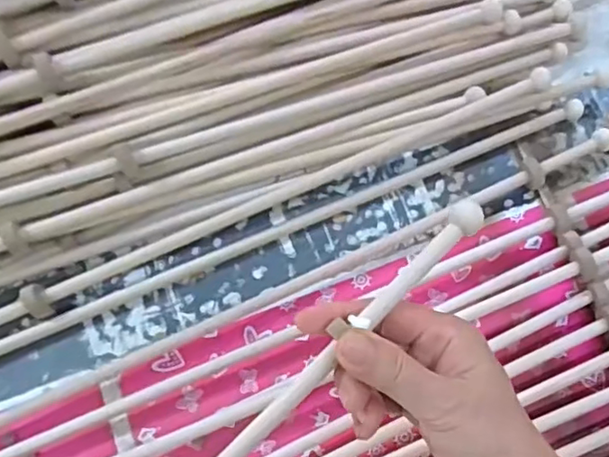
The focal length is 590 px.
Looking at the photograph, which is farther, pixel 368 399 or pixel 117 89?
pixel 117 89

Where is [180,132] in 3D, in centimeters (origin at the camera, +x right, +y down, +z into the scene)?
(-8.8, -6.9, 50.5)

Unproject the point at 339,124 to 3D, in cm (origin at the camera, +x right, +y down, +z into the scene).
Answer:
(3.3, -8.3, 52.0)

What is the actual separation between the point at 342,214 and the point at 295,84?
0.112m

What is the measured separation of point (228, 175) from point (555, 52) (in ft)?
0.966

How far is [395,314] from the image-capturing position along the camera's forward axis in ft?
1.032

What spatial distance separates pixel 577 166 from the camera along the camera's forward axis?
48.4 cm

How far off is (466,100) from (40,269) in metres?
0.362

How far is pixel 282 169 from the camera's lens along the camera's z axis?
519mm

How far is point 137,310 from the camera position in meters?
0.497

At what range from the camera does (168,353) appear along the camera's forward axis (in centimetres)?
47.7

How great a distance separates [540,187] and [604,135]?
71mm

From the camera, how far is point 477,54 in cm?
51.3

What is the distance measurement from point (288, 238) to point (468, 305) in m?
0.155

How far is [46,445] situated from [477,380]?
1.095 ft

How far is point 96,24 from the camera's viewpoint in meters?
0.527

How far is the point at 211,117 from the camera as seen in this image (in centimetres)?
51.4

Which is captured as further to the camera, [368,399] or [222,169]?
[222,169]

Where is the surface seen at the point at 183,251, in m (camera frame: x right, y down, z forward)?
(-0.091, 0.022, 0.512)

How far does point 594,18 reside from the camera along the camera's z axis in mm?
545
